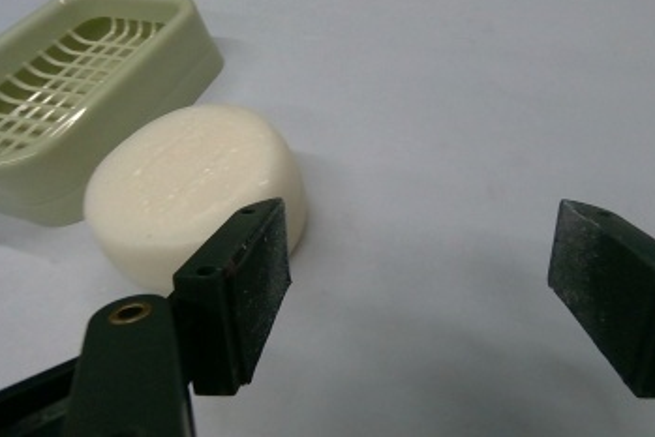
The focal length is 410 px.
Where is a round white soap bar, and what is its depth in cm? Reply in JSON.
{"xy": [205, 162], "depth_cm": 12.5}
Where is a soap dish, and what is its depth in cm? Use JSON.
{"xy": [64, 90], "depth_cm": 19.3}
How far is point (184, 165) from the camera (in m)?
0.12
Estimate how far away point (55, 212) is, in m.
0.16
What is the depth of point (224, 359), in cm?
6.9
